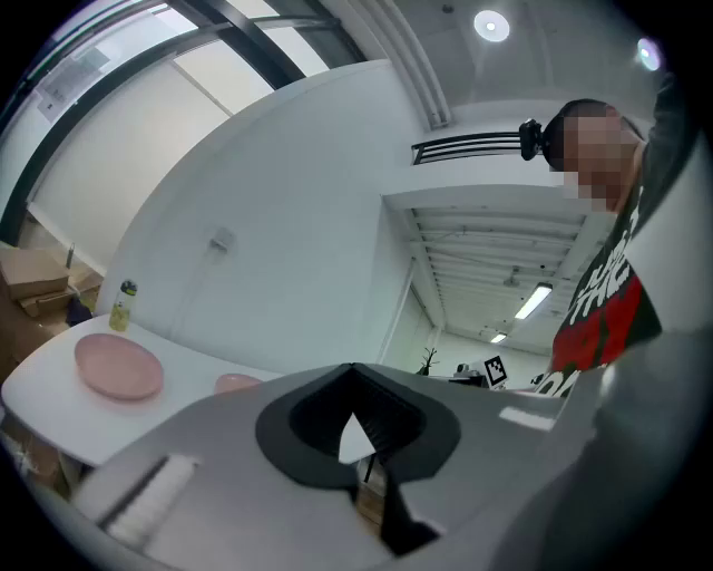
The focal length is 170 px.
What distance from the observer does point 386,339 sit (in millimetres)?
2009

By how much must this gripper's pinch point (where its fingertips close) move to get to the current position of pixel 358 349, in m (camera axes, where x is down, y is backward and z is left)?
(0.586, -1.457, -0.037)

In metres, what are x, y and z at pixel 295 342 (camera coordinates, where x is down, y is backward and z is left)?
(0.374, -1.001, 0.365)

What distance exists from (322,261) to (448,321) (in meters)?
5.173

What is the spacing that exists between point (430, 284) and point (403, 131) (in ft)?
8.096

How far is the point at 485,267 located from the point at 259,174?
277.9 cm

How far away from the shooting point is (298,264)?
3.118 ft

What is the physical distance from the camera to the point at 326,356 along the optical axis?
1.237 meters

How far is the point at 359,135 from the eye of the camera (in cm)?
115.3

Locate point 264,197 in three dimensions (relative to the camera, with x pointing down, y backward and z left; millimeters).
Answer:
(-429, -730, 443)

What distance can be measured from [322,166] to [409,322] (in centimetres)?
305.3

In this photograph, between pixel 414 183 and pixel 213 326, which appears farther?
pixel 414 183

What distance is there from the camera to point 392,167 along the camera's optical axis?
1.616 metres

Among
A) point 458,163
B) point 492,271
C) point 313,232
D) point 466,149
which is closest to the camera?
point 313,232

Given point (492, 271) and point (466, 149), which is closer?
point (466, 149)

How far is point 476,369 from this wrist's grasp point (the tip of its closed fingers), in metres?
0.330

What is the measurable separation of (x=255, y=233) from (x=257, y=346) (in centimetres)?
58.8

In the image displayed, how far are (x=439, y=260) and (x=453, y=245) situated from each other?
1.456 ft

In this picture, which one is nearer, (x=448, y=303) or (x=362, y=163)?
(x=362, y=163)

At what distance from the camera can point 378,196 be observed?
1478 millimetres

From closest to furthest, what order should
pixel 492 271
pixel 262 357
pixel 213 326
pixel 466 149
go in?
pixel 213 326, pixel 262 357, pixel 466 149, pixel 492 271

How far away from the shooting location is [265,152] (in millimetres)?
670

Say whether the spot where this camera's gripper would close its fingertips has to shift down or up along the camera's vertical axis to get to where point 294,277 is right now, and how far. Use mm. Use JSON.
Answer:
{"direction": "up", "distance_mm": 92}

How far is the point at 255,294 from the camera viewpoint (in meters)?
0.778

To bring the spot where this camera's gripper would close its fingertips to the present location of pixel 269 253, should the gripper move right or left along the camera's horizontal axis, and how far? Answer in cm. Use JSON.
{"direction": "left", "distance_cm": 44.1}

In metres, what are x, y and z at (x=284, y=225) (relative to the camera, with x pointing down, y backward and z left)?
(-0.313, -0.844, 0.371)

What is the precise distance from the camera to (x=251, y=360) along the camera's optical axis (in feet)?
2.550
